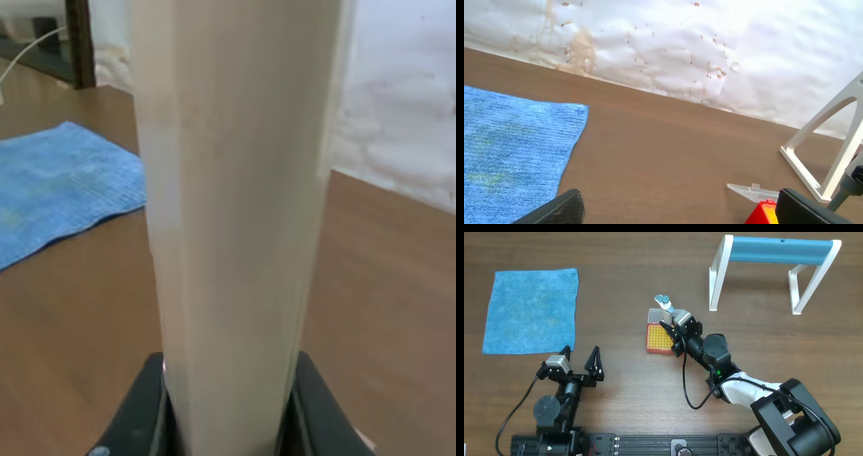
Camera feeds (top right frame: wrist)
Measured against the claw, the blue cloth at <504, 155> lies left.
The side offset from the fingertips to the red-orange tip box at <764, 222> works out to 10.1 centimetres to the right.
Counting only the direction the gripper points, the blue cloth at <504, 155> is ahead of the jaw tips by 15.1 centimetres.
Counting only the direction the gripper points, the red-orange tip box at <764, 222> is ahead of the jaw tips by 11.6 centimetres.
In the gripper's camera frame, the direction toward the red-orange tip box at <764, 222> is down.
